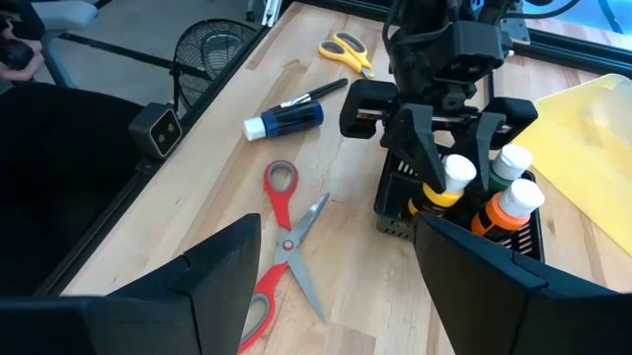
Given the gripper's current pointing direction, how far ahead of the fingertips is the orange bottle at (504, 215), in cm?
It's 14.9 centimeters.
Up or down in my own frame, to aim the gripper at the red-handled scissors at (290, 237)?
Move down.
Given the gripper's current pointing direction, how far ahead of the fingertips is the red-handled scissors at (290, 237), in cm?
It's 18.6 centimeters.
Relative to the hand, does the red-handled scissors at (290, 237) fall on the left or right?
That's left.
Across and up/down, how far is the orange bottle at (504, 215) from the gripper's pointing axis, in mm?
It's 152 millimeters to the right and 72 millimeters down.
